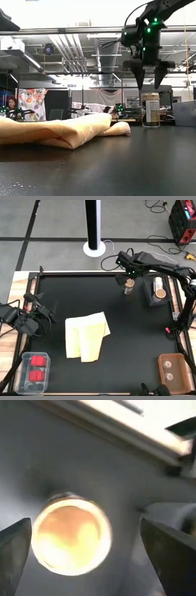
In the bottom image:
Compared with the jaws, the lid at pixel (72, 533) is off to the left.
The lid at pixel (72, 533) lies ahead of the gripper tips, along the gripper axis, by 1.0 inches.
